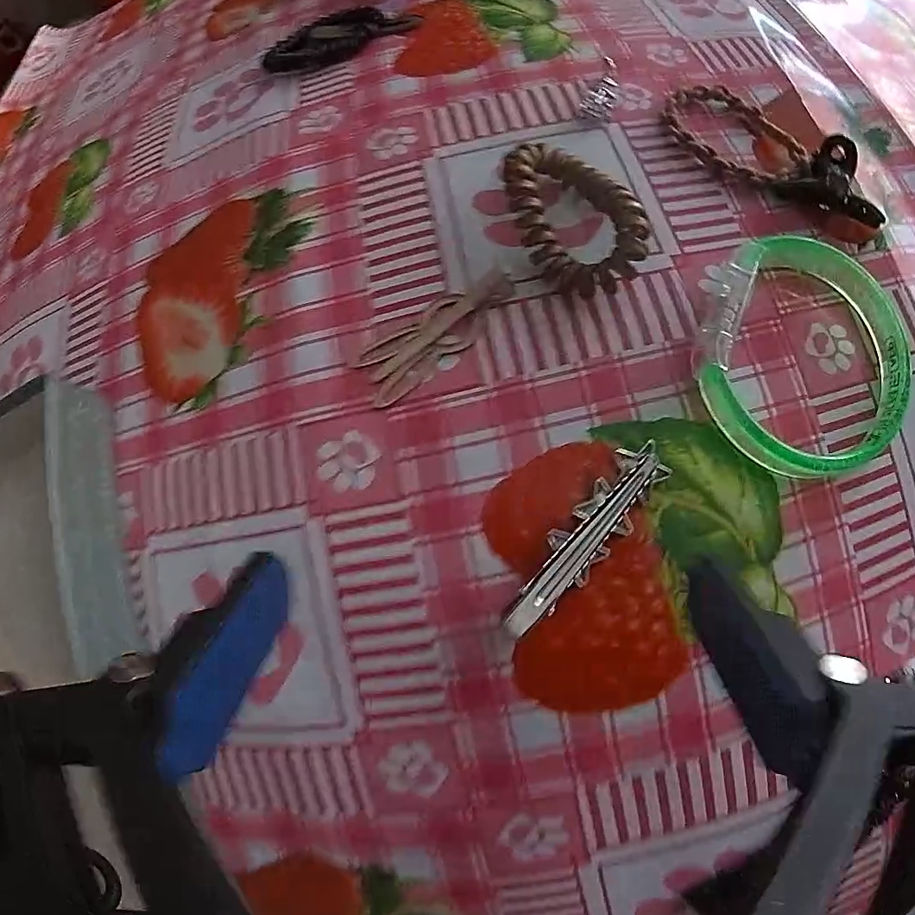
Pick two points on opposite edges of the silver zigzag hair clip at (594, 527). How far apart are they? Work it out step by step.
Physical size: about 6.5 cm
Opposite edges: (510, 634), (655, 450)
Apparent size = sqrt((655 - 510)^2 + (634 - 450)^2) = 234 px
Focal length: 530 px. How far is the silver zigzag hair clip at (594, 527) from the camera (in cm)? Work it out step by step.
Distance = focal length * physical size / apparent size = 530 * 6.5 / 234 = 14.7 cm
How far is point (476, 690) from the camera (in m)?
0.133
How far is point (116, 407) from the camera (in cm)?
17.3
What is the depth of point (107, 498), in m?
0.154
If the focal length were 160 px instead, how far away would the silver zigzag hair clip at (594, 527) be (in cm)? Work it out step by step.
Distance = focal length * physical size / apparent size = 160 * 6.5 / 234 = 4.4 cm
